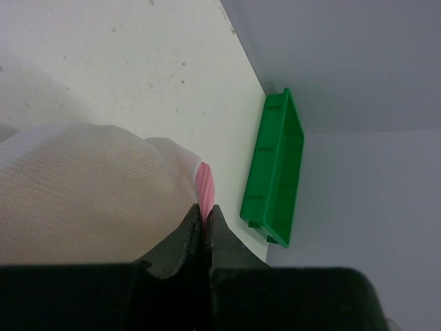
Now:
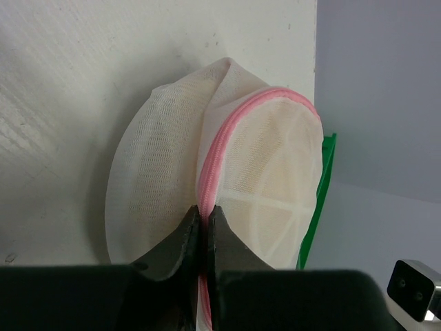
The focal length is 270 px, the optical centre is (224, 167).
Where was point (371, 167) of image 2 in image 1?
[338, 111]
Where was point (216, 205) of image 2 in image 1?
moved
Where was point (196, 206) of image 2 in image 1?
moved
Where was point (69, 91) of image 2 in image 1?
out of view
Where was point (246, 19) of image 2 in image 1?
[50, 24]
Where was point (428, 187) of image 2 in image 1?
[402, 116]
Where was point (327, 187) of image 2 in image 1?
[303, 142]
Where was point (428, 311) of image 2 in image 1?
hidden
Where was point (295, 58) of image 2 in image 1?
[184, 32]
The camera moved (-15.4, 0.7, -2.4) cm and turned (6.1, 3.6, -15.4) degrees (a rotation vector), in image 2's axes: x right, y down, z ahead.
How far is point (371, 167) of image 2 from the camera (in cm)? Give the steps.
Match in image 1: (338, 111)
Lens distortion: small
With the camera's turn undone = (338, 111) rotated by (-6.1, -3.6, 15.4) degrees = (324, 170)
Shift in x = 324 - 371 = -47 px
Pixels from centre = 324 - 224 = 100 px
Depth = (focal length * move right - pixels from centre * move ahead) / shift = (270 * (-15.4) - 100 * (-2.4)) / (-47) = (-4158 - (-240)) / (-47) = -3918 / (-47) = 83.4 cm
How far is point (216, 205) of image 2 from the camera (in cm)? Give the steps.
Match in image 1: it moved, so can't triangulate
Estimated depth: about 13.8 cm
